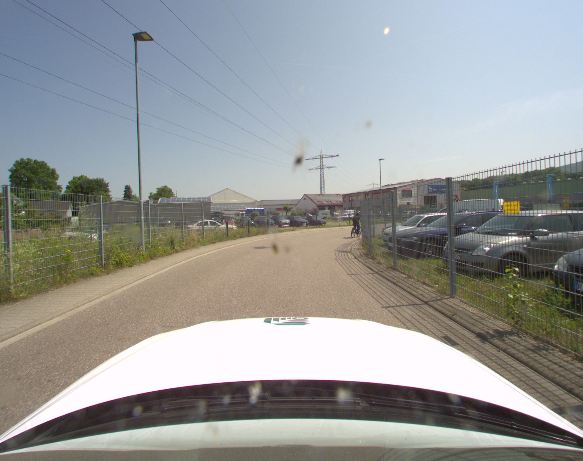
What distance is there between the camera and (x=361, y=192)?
243 ft

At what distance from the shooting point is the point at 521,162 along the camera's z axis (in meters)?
3.38

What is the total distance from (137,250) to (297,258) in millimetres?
5387

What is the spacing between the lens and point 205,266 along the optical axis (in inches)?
333

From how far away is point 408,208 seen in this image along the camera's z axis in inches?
254

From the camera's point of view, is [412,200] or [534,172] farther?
[412,200]

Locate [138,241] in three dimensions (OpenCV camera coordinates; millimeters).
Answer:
(-5580, 382, 9829)

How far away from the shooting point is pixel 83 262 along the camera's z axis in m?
7.09

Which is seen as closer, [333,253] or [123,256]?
[123,256]

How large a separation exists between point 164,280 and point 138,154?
16.2 feet

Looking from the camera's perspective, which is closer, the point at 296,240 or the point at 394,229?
the point at 394,229

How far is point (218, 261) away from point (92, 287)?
3.89 meters

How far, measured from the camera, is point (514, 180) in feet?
11.3

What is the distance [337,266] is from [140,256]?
20.8ft

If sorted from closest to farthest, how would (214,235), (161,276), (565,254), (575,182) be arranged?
(565,254) < (161,276) < (214,235) < (575,182)

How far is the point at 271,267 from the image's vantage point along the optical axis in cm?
811

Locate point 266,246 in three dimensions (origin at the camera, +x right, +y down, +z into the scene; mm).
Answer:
(-1223, 758, 13370)

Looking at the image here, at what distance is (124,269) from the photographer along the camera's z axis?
7748 mm

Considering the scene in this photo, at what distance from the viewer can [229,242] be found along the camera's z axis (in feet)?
50.1

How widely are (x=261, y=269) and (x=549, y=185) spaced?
73253 millimetres

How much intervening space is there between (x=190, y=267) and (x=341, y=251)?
6.08 metres

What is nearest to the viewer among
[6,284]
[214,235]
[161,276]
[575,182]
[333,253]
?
[6,284]

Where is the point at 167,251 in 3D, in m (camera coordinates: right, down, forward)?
(-4.93, 0.80, 10.77)
